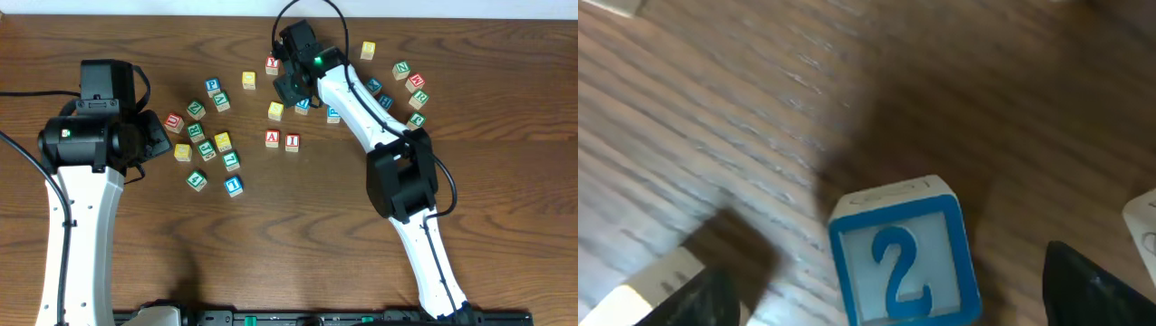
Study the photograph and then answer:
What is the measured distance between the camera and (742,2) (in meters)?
0.13

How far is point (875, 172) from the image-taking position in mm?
130

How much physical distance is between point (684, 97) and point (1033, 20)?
102mm

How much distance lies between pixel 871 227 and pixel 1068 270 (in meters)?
0.04

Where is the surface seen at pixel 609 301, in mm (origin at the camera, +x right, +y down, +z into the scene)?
(-57, 31, 104)

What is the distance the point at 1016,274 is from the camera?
5.19 inches

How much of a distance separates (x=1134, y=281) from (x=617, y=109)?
0.513 feet

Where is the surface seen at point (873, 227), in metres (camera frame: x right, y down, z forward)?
(0.002, 0.014, 0.101)

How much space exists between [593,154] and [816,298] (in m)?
0.08

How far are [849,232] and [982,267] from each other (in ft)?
0.17

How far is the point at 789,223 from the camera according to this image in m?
0.13

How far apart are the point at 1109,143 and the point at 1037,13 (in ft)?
0.14

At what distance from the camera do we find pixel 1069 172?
0.13 m

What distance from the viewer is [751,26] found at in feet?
0.42

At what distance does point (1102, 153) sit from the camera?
0.420 feet

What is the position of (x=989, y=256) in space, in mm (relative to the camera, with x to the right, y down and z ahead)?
(35, 27, 132)

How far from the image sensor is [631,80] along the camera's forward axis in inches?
5.09

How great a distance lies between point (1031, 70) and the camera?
0.13 m
